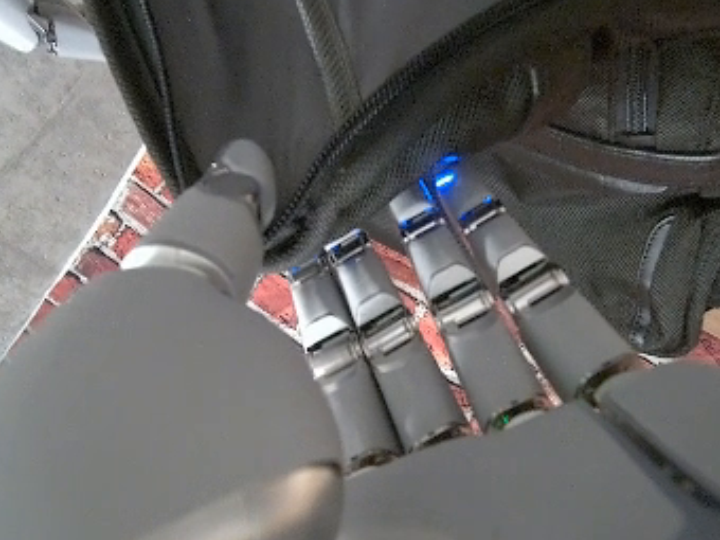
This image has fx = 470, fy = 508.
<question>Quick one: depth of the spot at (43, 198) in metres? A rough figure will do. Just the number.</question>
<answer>0.90</answer>
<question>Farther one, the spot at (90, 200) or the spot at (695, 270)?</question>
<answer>spot at (90, 200)</answer>
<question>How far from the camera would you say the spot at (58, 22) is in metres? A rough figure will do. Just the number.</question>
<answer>0.39</answer>
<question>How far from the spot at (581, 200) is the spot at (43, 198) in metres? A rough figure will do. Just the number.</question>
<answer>0.95</answer>
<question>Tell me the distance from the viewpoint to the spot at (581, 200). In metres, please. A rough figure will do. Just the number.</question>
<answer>0.27</answer>
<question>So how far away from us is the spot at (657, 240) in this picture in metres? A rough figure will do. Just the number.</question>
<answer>0.24</answer>
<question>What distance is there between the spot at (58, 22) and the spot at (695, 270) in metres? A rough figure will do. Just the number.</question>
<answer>0.46</answer>
